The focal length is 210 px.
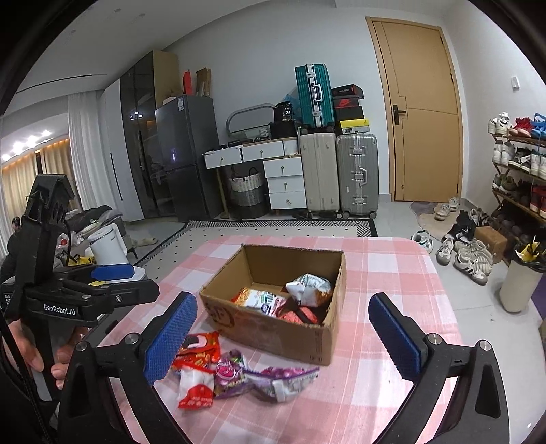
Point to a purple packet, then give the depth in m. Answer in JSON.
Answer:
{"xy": [266, 376], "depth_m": 0.183}

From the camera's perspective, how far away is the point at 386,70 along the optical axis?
60.36 inches

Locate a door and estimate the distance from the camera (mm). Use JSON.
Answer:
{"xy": [423, 113], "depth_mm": 1633}

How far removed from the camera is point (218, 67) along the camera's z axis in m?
1.88

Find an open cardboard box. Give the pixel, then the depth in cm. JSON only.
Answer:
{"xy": [273, 328], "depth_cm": 23.4}

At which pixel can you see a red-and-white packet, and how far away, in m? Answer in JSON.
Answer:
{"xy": [196, 386], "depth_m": 0.182}

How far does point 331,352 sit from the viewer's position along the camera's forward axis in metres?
0.23

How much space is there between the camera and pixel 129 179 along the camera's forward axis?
2.29m

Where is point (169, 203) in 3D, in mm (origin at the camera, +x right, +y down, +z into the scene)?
(-1391, -407, 2296)

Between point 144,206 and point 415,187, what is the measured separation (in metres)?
3.53

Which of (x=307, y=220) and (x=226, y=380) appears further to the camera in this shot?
(x=307, y=220)

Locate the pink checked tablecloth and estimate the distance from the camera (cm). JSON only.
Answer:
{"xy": [392, 273], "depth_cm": 39.4}

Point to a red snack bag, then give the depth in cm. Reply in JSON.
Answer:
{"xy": [198, 348], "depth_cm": 26.2}

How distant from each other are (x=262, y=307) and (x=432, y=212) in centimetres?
222.6

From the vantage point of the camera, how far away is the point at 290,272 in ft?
1.24

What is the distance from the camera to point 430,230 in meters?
1.47

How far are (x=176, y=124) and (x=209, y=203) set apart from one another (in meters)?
0.96

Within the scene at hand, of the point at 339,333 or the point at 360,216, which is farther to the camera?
the point at 360,216

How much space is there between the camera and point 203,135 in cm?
199.5

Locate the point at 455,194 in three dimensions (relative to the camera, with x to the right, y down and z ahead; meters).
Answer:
(2.125, -0.526, 1.901)

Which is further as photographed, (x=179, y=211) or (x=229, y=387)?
(x=179, y=211)

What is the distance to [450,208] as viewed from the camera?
1.63m

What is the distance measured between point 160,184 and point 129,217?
1.03m
